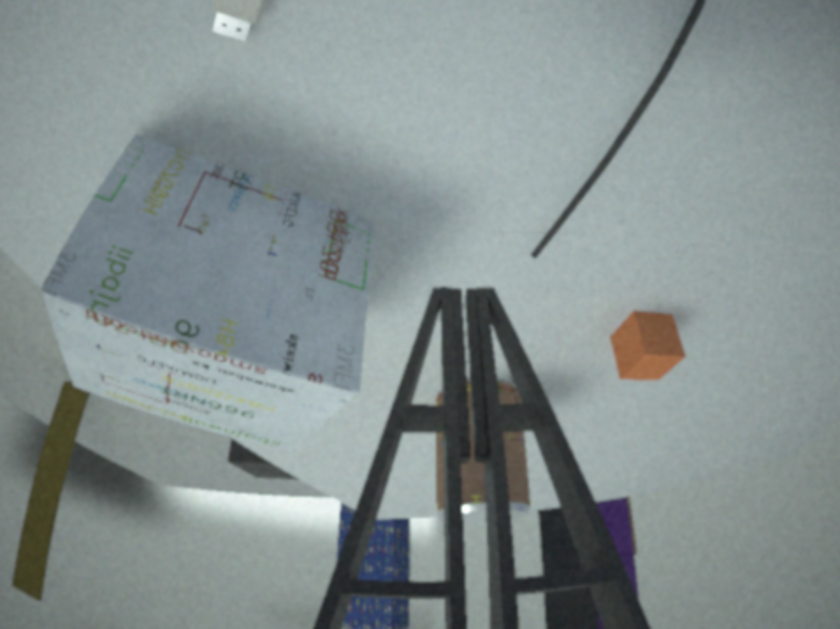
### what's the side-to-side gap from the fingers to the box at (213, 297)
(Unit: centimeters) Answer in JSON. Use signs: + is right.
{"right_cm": -9.0}

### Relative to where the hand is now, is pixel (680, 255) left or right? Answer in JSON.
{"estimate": "right"}

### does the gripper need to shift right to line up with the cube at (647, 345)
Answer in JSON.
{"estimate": true}

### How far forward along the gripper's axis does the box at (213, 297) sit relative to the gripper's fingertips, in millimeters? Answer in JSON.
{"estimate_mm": 42}

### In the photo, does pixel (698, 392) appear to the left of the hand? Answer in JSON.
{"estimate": false}

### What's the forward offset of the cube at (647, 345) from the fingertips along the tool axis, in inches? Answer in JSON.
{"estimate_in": 3.6}

